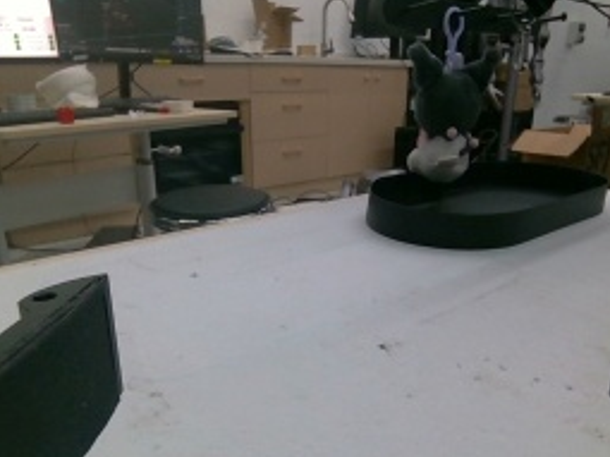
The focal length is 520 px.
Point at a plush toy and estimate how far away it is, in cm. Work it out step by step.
Position in the image: (453, 84)
Opposite edges: (440, 181), (452, 64)
Span in the image = √((452 - 440)² + (181 - 64)²) = 118 px
True span ≈ 11.8 cm
Distance from the camera = focal length × true span / span in the image = 520 × 11.8 / 118 = 52.0 cm
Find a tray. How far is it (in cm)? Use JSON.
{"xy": [493, 216], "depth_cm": 41.1}
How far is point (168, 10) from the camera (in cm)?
181.5
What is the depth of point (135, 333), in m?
0.286
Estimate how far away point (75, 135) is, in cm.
133.0
